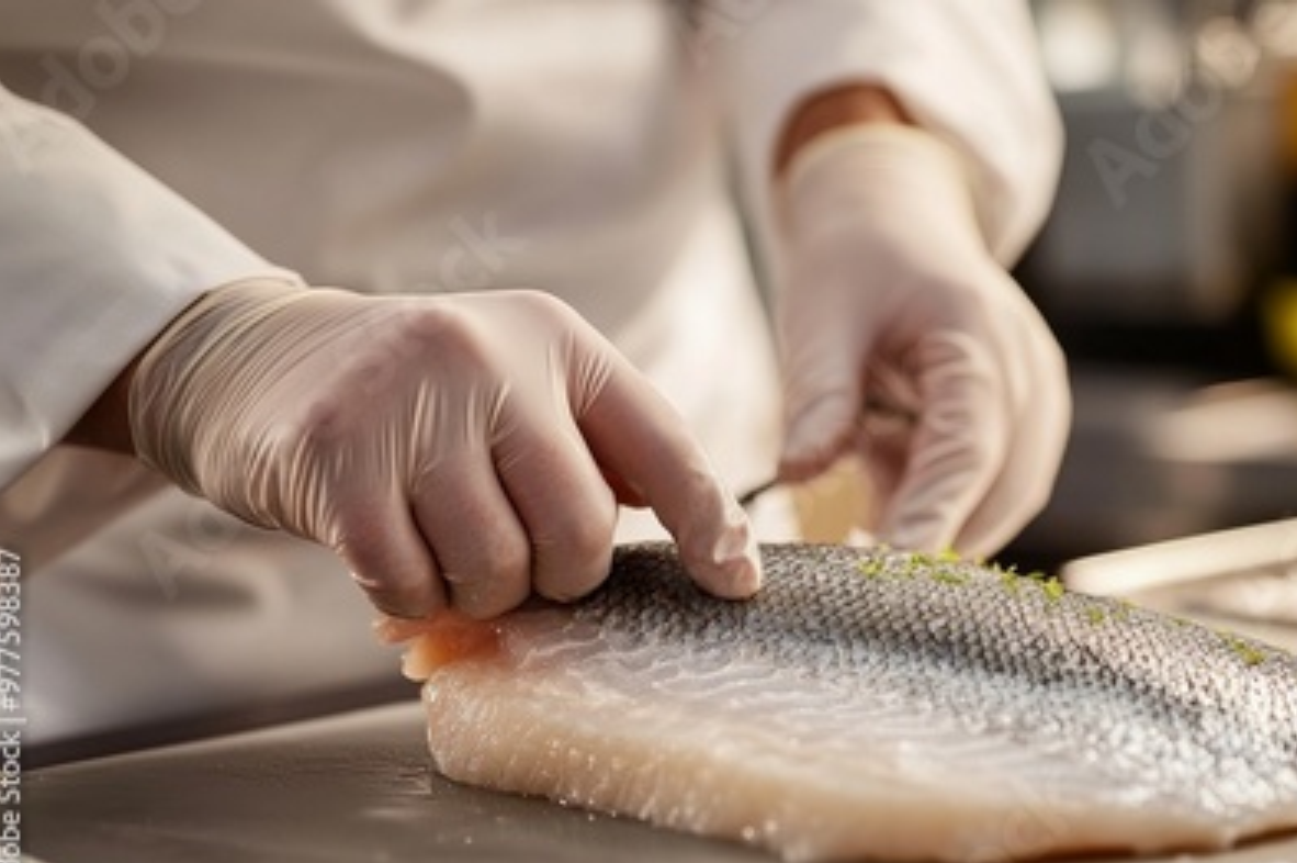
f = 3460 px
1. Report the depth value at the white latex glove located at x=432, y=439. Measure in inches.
35.5 inches
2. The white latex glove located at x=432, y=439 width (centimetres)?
8.6 centimetres
